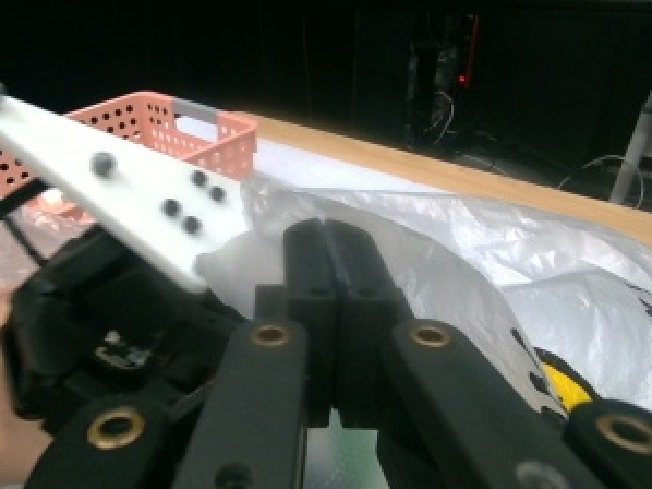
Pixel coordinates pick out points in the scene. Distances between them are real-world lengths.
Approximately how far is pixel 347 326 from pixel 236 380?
0.025 m

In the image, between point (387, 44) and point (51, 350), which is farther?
point (387, 44)

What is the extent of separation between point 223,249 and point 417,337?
5.9cm

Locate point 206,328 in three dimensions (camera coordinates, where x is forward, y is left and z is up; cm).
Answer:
(17.3, 4.5, -3.1)

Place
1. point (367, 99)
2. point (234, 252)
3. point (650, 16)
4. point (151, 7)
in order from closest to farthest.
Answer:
point (234, 252) → point (650, 16) → point (151, 7) → point (367, 99)

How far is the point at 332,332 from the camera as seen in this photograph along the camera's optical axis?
82 mm

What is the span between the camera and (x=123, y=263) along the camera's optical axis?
0.126 meters

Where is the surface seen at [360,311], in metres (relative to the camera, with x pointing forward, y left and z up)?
(0.079, -0.006, -0.011)

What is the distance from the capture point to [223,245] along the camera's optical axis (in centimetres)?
12.6

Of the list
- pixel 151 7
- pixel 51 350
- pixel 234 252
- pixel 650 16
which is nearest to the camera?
pixel 234 252

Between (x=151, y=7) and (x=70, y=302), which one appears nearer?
(x=70, y=302)

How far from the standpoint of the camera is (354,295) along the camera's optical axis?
0.263 ft

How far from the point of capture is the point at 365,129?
1721mm

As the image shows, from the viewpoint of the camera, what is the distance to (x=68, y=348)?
0.132 meters

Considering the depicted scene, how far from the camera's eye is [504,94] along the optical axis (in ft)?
6.003

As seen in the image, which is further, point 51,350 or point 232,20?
point 232,20

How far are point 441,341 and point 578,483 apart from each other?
0.026 m

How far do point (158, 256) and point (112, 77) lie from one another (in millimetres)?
1032

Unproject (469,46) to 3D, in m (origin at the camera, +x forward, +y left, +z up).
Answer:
(1.898, -0.555, 0.768)

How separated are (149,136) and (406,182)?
0.307 m

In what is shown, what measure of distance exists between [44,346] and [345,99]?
160.9cm

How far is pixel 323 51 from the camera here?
149.4cm

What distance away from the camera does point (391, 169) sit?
55.5 centimetres
